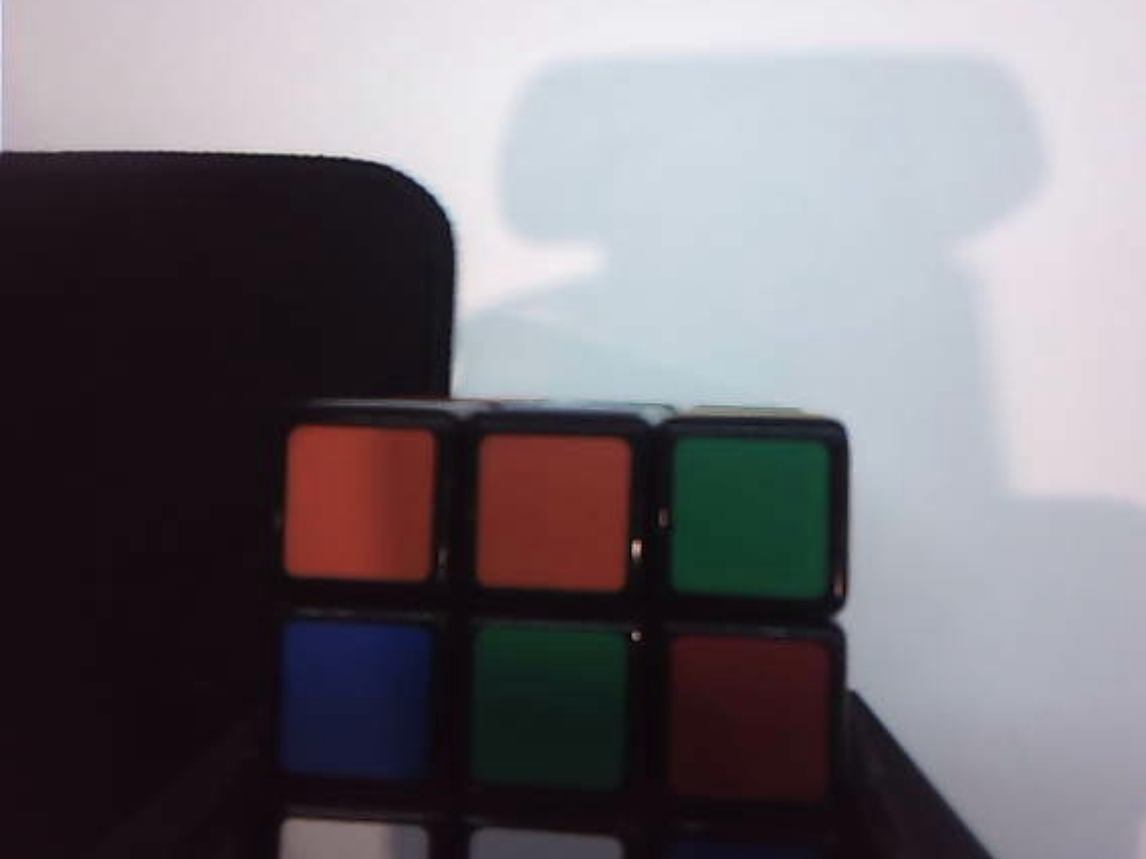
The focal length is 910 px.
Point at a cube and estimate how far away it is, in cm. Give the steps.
Pixel: (559, 618)
Endpoints: (281, 629), (840, 629)
Size in the image = 840 − 281 = 559 px
Real size ≈ 5.5 cm
Depth = focal length × real size / size in the image = 910 × 5.5 / 559 = 9.0 cm
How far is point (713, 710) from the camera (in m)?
0.088
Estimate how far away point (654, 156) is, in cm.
14.9
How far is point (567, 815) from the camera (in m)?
0.088
